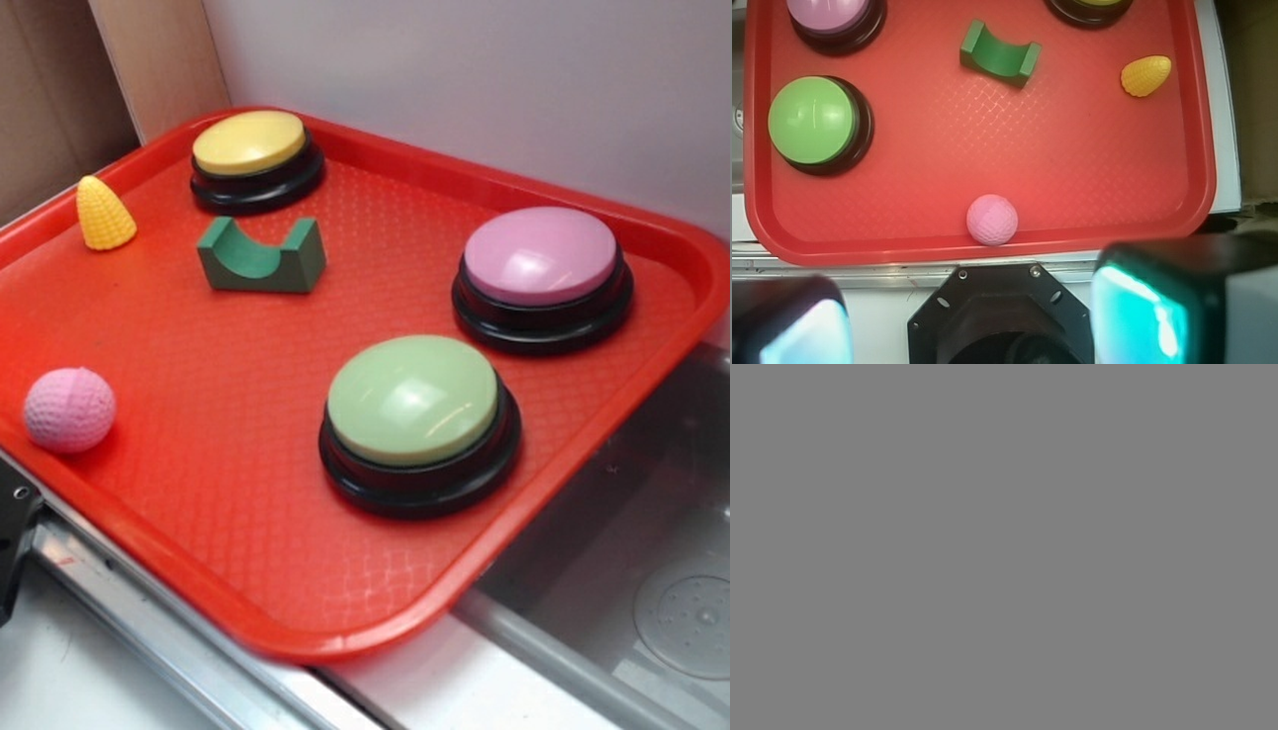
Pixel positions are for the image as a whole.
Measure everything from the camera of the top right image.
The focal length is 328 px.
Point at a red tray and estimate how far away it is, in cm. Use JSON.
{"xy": [968, 159], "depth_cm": 29.3}
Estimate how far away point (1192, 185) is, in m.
0.291
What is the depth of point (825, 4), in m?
0.265
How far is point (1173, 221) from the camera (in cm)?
28.6
